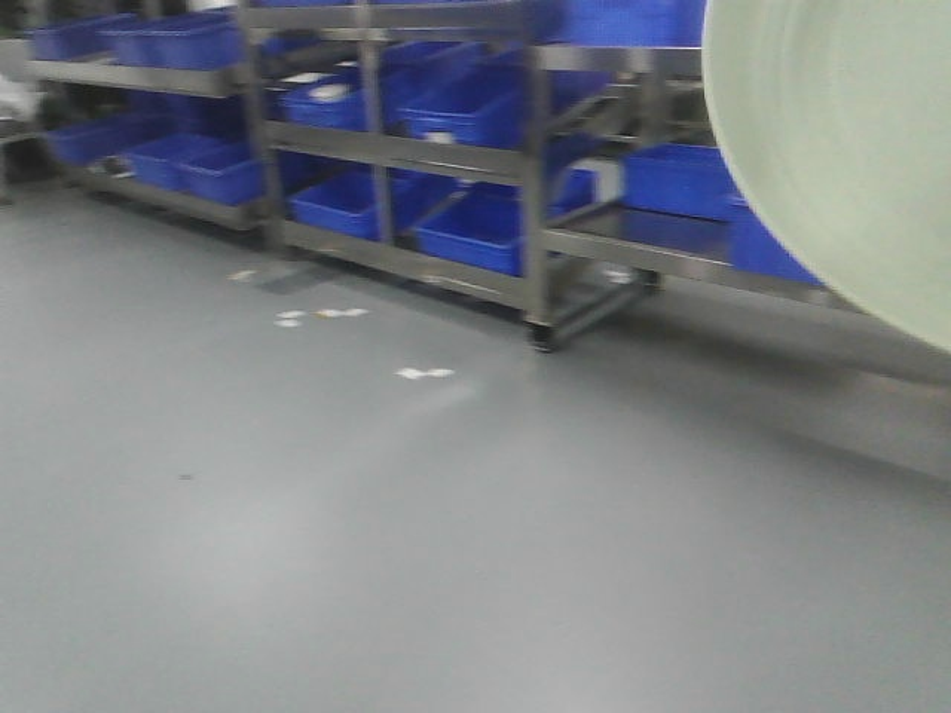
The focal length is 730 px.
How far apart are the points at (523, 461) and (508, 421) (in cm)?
18.6
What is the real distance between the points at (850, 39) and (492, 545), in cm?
130.5
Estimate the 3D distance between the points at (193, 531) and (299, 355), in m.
0.810
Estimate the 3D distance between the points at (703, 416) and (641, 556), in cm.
61.9
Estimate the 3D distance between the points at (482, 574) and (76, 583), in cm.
77.6
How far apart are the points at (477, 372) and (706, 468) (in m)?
0.740
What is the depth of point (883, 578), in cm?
132.8
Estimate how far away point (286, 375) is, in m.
2.211
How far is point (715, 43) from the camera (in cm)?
24.5
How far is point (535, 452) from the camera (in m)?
1.764
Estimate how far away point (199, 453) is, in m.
1.825
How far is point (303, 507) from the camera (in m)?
1.573
